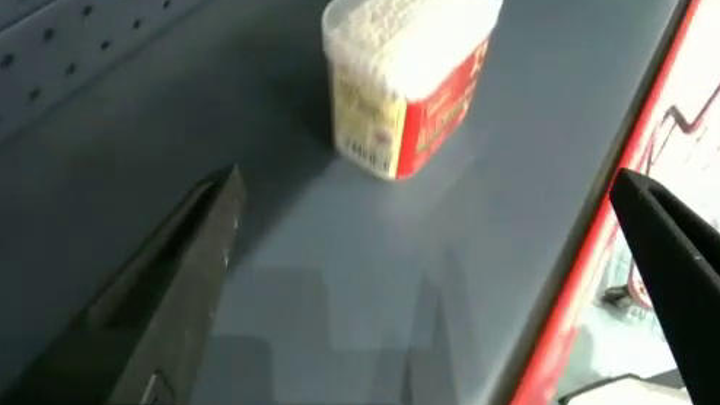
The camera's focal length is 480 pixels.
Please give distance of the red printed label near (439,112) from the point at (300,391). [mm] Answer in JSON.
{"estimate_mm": 142}

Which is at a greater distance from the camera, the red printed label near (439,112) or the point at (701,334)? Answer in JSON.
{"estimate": "red printed label near (439,112)"}

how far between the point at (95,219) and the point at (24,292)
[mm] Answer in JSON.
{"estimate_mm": 46}

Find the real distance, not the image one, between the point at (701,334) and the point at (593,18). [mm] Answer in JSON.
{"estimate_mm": 305}

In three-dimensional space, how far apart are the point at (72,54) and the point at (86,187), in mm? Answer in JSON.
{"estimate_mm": 81}

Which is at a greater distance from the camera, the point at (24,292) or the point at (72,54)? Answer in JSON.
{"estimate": "point at (72,54)"}

